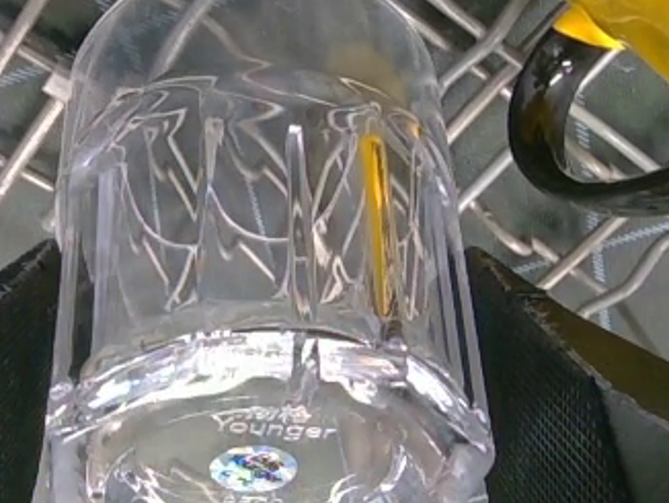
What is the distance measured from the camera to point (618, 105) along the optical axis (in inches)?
8.19

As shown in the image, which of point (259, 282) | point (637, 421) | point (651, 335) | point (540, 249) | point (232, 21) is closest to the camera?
point (637, 421)

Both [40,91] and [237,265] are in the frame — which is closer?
[237,265]

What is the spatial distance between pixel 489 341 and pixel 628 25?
53 mm

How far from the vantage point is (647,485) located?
0.078 metres

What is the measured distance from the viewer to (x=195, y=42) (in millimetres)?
131

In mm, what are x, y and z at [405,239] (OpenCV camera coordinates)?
(10, -2, 118)

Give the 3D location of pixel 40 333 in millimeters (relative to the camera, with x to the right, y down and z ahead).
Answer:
(-47, 13, 126)

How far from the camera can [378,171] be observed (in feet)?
0.398

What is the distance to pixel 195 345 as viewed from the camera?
0.102 meters

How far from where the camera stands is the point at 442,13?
185mm

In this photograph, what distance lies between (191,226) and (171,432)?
2.8cm

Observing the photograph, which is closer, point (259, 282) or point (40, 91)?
point (259, 282)

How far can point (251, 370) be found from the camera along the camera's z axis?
0.340ft

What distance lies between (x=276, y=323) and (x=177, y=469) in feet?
0.096

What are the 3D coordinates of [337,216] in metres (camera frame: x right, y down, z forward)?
(0.000, -0.005, 0.114)

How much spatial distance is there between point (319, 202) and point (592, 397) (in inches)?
1.74

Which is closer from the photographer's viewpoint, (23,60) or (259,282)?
(259,282)

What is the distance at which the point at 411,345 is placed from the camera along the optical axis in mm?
108

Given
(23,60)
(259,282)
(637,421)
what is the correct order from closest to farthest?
(637,421), (259,282), (23,60)

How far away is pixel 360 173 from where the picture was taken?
119mm

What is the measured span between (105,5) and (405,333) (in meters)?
0.111

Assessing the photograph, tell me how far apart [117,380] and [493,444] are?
5.4cm
